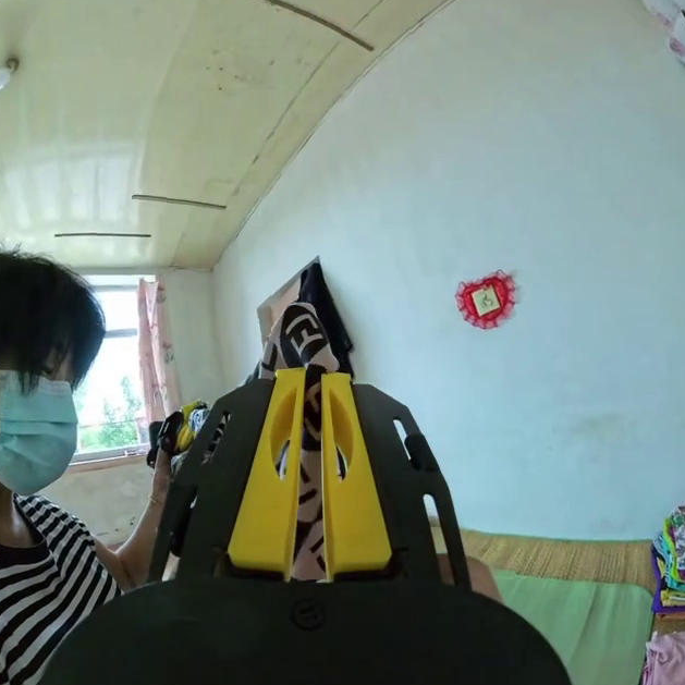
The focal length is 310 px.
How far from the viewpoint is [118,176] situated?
7.211ft

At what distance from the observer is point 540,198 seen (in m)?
1.225

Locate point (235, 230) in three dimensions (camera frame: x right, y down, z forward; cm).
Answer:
(-134.3, -147.9, 371.7)

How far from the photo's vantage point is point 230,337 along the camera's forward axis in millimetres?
4042

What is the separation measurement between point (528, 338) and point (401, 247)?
3.032 feet

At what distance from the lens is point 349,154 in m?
2.150

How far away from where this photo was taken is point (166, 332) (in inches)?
153.03

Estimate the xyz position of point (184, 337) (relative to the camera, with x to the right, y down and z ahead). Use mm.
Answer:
(-2264, -123, 4068)

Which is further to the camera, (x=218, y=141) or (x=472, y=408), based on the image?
(x=218, y=141)

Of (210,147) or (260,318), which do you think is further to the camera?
(260,318)

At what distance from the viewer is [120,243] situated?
3.227 meters

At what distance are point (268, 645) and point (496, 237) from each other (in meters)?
1.695

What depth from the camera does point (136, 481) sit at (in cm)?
313.7

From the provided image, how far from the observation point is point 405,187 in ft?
5.894

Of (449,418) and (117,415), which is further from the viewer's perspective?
(117,415)

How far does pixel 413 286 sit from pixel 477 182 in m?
0.700

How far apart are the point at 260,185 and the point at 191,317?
7.295 feet

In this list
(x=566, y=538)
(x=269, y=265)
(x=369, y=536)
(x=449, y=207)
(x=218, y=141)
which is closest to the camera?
(x=369, y=536)

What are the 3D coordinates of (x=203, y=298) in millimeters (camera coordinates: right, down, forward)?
(-2102, -705, 4374)

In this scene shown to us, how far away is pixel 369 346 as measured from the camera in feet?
6.900

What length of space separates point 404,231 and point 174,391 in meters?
3.525

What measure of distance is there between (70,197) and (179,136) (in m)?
1.362

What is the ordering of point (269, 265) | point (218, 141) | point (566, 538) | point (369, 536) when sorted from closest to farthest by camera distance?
point (369, 536)
point (566, 538)
point (218, 141)
point (269, 265)
